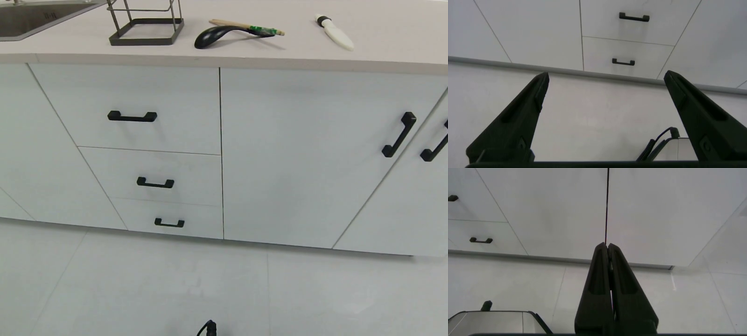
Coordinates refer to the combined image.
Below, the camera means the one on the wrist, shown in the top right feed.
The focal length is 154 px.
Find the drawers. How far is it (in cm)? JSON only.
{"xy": [628, 51], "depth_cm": 62.7}
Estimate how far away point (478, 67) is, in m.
0.889
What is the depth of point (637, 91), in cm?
81.3
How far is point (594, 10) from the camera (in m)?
0.513
